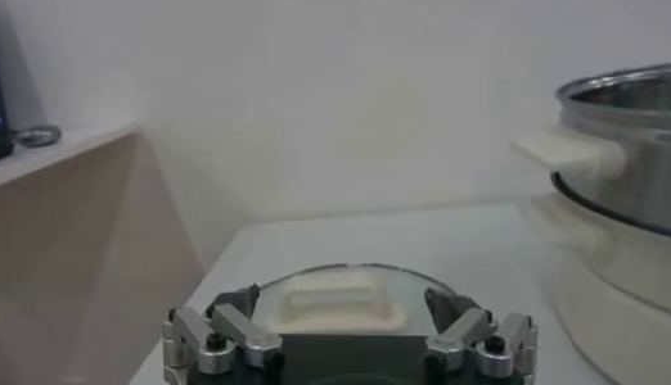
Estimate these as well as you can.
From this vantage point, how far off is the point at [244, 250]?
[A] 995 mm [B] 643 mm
[B] 643 mm
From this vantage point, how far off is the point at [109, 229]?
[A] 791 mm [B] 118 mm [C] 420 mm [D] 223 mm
[A] 791 mm
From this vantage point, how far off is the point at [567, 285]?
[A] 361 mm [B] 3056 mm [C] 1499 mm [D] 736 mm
[A] 361 mm
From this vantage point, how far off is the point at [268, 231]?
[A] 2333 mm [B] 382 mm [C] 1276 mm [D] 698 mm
[D] 698 mm
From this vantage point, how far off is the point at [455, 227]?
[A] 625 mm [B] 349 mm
[A] 625 mm
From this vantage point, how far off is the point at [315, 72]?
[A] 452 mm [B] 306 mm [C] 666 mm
[C] 666 mm
